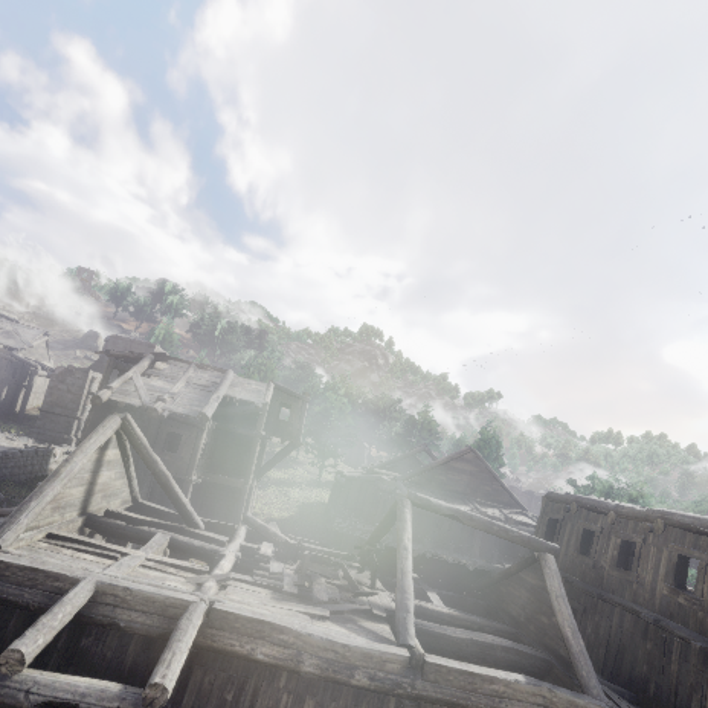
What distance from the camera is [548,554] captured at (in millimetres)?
14750

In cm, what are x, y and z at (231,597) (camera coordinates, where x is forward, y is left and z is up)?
(1082, 286, -571)

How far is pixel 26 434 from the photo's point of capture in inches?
1540

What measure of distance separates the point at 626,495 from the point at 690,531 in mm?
21587

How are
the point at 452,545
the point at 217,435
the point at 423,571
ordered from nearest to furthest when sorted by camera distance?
the point at 423,571 < the point at 452,545 < the point at 217,435

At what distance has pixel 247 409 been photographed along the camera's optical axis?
2614cm

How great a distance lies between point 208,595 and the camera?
10.1 metres

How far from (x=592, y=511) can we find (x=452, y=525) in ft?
40.6

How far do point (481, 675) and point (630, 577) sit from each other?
7214 millimetres

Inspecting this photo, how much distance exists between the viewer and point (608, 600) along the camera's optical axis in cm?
1473

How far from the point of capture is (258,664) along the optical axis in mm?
9496

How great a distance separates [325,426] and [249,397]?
68.8ft

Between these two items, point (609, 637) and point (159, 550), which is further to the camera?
point (609, 637)

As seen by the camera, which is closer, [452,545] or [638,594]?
[638,594]

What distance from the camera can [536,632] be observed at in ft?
44.3

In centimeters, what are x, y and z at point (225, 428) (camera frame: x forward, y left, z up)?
(2586, 689, -412)

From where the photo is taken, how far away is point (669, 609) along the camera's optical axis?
12.7m

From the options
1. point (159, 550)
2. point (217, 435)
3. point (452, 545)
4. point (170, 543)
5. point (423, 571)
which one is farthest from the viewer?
point (217, 435)

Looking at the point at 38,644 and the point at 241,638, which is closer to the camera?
the point at 38,644

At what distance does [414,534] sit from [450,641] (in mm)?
16199

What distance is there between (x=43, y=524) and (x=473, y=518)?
474 inches

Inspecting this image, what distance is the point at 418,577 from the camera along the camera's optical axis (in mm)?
18144

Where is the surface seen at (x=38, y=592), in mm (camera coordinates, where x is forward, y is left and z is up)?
(9341, 6310, -4827)
